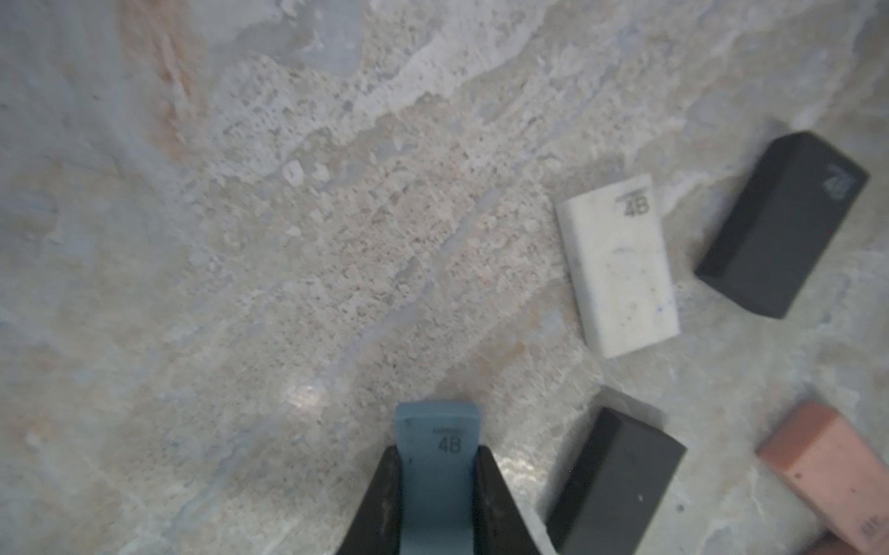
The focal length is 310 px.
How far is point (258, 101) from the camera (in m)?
0.085
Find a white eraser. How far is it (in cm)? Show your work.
Pixel: (609, 220)
Edges: (602, 187), (638, 349)
Span in the image = √((638 − 602)² + (349 − 187)²) = 166 px
Real span ≈ 4.4 cm
Distance = focal length × real span / span in the image = 310 × 4.4 / 166 = 8.2 cm
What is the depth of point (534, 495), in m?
0.102
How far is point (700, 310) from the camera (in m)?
0.099
